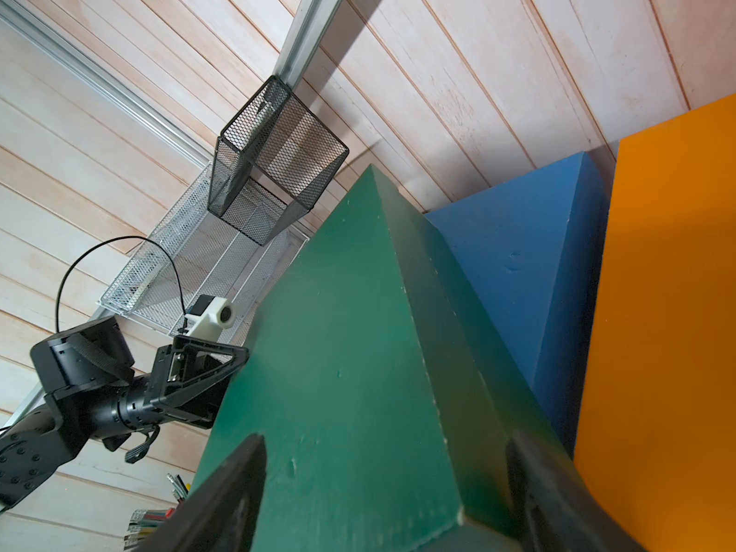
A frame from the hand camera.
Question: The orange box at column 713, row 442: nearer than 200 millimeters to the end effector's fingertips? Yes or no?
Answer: yes

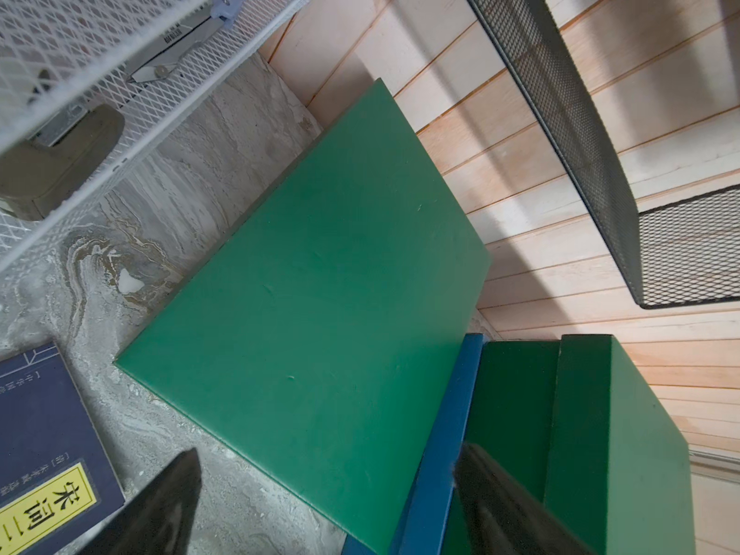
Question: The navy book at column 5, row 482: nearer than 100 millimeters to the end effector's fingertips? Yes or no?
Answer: no

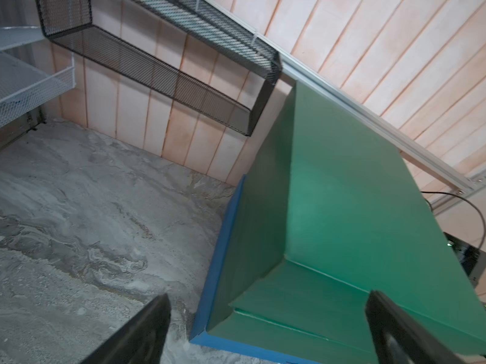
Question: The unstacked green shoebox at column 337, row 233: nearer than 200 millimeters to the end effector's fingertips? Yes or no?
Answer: yes

